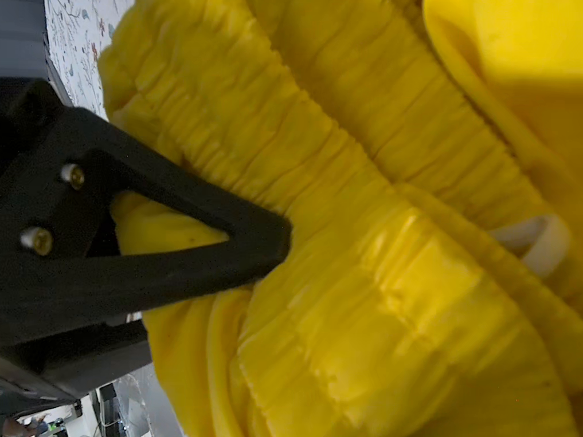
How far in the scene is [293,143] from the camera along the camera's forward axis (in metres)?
0.097

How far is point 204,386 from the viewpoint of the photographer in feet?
0.311

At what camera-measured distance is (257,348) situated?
0.085m

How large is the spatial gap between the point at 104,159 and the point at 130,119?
1.5 centimetres

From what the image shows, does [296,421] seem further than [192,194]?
No

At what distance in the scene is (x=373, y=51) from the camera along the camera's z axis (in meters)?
0.095

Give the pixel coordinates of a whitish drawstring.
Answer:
(537, 244)

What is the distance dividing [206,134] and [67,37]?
526 millimetres

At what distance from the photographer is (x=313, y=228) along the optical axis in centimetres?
9.3

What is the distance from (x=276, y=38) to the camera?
4.25 inches

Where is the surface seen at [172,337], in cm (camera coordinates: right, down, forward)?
(-3.2, 3.1, 10.6)

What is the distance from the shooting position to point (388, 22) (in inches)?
3.63

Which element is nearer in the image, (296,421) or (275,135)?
(296,421)

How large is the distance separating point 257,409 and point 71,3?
52.6 cm

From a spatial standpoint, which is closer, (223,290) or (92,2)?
(223,290)

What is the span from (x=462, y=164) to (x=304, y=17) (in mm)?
55

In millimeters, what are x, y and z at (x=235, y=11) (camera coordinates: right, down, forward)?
(-14, -48, 102)

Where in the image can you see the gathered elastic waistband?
(375,298)

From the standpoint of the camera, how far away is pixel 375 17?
0.094 meters
